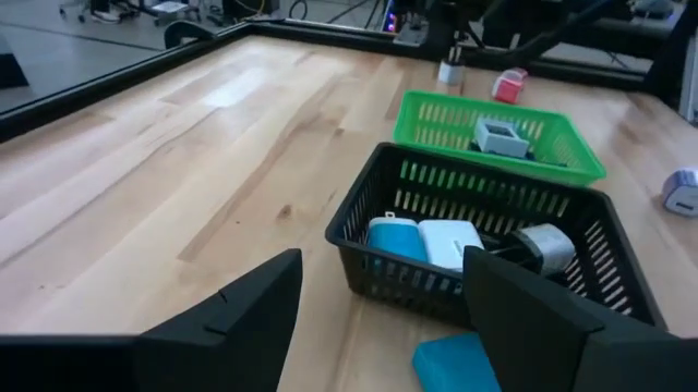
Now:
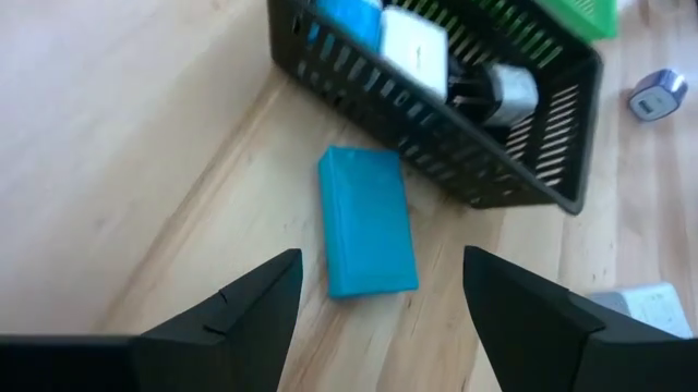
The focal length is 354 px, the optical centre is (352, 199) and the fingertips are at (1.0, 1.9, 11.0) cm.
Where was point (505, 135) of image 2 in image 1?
[564, 279]
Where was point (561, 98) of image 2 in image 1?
[592, 234]
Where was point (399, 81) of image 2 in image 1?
[452, 276]
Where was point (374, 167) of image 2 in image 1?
[459, 349]
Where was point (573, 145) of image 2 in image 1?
[623, 274]
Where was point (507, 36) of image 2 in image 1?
[520, 205]
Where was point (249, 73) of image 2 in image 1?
[334, 303]
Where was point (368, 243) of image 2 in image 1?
out of view
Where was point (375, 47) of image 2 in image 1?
[423, 257]
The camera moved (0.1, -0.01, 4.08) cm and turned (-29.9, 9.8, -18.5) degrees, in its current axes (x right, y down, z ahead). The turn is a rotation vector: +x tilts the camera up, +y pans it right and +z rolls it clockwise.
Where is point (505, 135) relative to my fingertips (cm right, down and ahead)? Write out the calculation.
Match in image 1: (564, 279)
Lens distortion: small
Corrected for the turn = (564, 279) rotated by (29.9, -9.8, 18.5) degrees = (482, 143)
Shift in x = 482 − 505 = -23 px
Pixels from centre = 482 − 352 = 130 px
Depth = (focal length × move right − pixels from centre × move ahead) ÷ shift = (354 × 0.1 − 130 × 4.08) ÷ (-23) = (35.4 − 530.4) ÷ (-23) = -495 ÷ (-23) = 21.5 cm
Right of the camera = (x − centre x) × depth ÷ focal length = (505 − 352) × 21.5 ÷ 354 = 9.3 cm
Down from the camera = (y − centre y) × depth ÷ focal length = (135 − 199) × 21.5 ÷ 354 = -3.9 cm
From the fingertips = (right, down, depth) − fingertips = (9.3, -3.9, 21.5) − (1.0, 1.9, 11.0) = (8.3, -5.8, 10.5) cm
Between the fingers? no
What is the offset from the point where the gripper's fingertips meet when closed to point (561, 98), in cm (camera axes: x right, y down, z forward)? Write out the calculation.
Match in image 1: (592, 234)
Lens distortion: small
Corrected for the turn = (592, 234) rotated by (29.9, -9.8, 18.5) degrees = (526, 113)
Shift in x = 526 − 561 = -35 px
Pixels from centre = 526 − 352 = 174 px
Depth = (focal length × move right − pixels from centre × move ahead) ÷ shift = (354 × 0.1 − 174 × 4.08) ÷ (-35) = (35.4 − 709.92) ÷ (-35) = -674.52 ÷ (-35) = 19.3 cm
Right of the camera = (x − centre x) × depth ÷ focal length = (561 − 352) × 19.3 ÷ 354 = 11.4 cm
Down from the camera = (y − centre y) × depth ÷ focal length = (98 − 199) × 19.3 ÷ 354 = -5.5 cm
From the fingertips = (right, down, depth) − fingertips = (11.4, -5.5, 19.3) − (1.0, 1.9, 11.0) = (10.4, -7.4, 8.3) cm
Between the fingers? no
